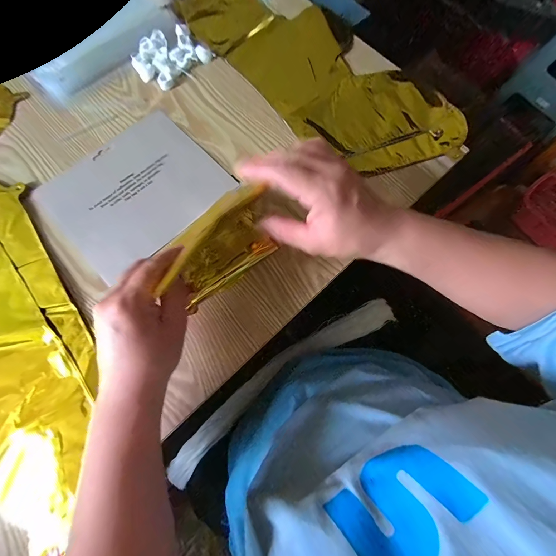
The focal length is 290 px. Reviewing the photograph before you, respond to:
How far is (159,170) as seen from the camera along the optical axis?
36.1 cm

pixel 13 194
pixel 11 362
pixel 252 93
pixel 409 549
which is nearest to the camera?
pixel 409 549

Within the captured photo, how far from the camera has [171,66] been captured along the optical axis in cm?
39.9

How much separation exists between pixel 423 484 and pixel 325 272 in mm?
208

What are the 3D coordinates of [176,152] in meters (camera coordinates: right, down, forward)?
(-0.131, -0.161, 0.368)

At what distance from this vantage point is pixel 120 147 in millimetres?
373

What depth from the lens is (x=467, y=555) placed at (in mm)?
140

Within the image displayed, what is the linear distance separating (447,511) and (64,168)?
1.622ft

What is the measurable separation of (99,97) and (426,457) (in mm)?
546

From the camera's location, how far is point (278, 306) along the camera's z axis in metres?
0.32

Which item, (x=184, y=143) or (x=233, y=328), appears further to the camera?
(x=184, y=143)

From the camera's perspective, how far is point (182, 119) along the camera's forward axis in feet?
1.28

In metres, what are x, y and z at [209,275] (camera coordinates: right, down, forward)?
(-0.076, -0.003, 0.319)

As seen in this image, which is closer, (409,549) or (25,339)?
(409,549)

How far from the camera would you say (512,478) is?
0.15 metres

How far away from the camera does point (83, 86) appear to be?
0.40 m

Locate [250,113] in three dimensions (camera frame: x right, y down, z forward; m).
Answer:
(-0.038, -0.225, 0.392)

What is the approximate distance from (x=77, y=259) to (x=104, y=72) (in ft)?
0.94

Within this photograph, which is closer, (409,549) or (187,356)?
(409,549)

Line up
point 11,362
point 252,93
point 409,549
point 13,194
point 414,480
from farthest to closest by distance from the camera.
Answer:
point 252,93, point 13,194, point 11,362, point 414,480, point 409,549

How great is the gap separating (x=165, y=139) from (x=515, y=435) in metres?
0.46

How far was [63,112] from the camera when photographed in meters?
0.39

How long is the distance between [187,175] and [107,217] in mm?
108
